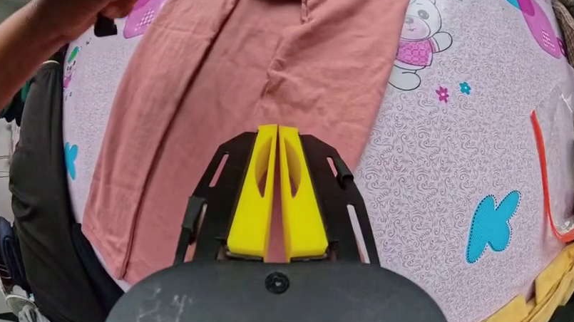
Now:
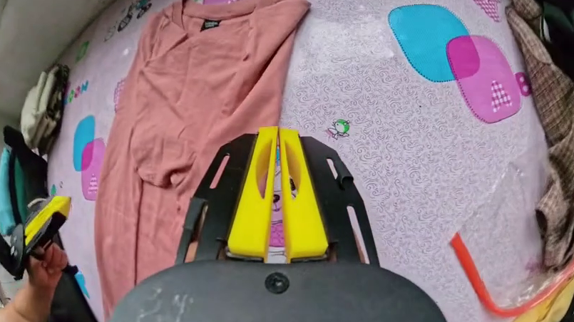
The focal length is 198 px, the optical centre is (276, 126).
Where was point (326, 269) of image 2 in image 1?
on the gripper
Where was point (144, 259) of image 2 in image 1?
[205, 86]
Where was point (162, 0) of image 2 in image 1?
out of view
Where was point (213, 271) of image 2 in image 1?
on the gripper
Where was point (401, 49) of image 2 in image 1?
out of view
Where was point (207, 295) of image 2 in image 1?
on the gripper
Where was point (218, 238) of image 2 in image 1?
on the gripper
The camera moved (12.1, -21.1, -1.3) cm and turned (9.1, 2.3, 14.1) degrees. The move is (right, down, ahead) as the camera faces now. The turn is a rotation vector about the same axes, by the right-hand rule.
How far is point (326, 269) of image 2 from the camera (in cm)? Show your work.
Match in image 1: it moves with the camera, so can't triangulate
Depth ≈ 4.6 cm
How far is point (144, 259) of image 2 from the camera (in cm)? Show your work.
Match in image 1: (205, 86)
Lens distortion: too large to triangulate
Depth ≈ 24.3 cm
